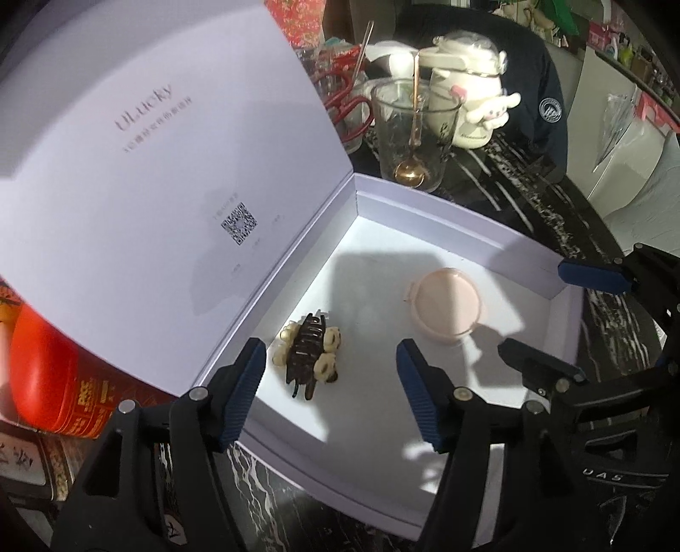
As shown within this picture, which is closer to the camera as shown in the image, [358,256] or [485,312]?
[485,312]

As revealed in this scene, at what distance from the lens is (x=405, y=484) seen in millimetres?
140

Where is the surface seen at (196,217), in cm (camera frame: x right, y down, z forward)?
(-7.2, -2.9, 12.5)

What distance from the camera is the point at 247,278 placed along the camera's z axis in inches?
6.32

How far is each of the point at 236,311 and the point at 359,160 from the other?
0.816 ft

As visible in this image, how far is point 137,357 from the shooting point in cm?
11.0

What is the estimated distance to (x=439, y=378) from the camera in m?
0.08

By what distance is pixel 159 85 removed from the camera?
0.09 metres

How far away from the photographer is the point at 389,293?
0.715ft

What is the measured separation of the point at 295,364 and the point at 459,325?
0.12 m

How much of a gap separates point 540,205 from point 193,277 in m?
0.37

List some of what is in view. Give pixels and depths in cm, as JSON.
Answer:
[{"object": "gold spoon", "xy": [414, 127], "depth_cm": 19.3}, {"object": "raised lid", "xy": [148, 169], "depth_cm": 9.7}, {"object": "open white box", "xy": [365, 480], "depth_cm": 14.7}]

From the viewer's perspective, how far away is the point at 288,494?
0.15 meters

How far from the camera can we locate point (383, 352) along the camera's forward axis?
0.20 meters

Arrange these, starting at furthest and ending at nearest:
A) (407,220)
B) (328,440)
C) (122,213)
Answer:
(407,220)
(328,440)
(122,213)

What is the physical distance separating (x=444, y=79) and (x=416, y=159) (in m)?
0.14

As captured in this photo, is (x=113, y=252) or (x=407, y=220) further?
(x=407, y=220)

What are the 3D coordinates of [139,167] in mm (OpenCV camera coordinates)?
(-92, -51, 93)
